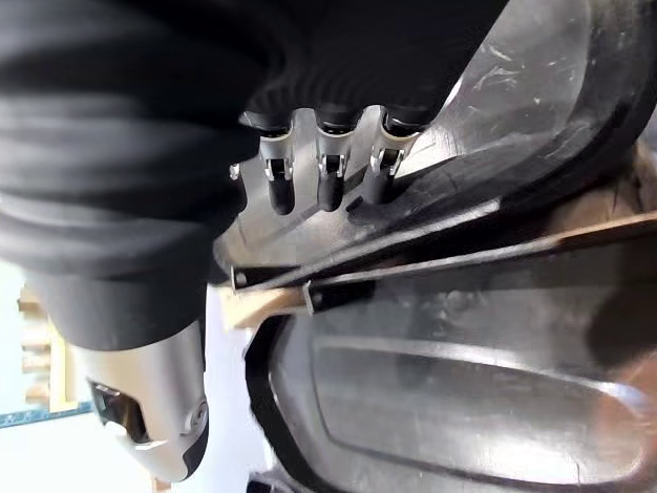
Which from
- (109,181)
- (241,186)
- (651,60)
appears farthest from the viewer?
(651,60)

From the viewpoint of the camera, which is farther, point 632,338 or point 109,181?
point 632,338

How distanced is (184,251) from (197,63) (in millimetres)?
30

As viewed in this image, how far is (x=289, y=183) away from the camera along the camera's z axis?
0.520 ft

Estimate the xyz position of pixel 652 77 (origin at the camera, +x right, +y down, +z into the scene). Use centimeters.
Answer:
(9.2, -4.8, 9.9)

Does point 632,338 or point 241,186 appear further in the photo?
point 632,338

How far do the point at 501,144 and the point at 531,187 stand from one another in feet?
0.08

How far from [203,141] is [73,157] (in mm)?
18

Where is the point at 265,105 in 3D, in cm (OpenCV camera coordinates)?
(-1.6, -3.5, 8.3)

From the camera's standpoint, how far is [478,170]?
134 millimetres

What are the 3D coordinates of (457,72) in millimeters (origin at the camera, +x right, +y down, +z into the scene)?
(30, -41, 82)

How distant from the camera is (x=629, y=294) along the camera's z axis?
117mm

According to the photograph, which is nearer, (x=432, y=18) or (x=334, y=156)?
(x=432, y=18)

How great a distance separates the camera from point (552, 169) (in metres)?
0.12

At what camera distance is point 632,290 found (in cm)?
11.6

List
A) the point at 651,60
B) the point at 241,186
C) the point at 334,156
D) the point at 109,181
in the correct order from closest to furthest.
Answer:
the point at 109,181 → the point at 241,186 → the point at 651,60 → the point at 334,156

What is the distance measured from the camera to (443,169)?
147 mm

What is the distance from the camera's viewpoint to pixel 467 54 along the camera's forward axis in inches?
2.99

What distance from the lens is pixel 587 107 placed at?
114 mm

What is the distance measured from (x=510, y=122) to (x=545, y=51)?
0.03 meters

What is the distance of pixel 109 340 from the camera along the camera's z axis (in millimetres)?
63

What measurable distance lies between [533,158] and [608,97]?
0.03m
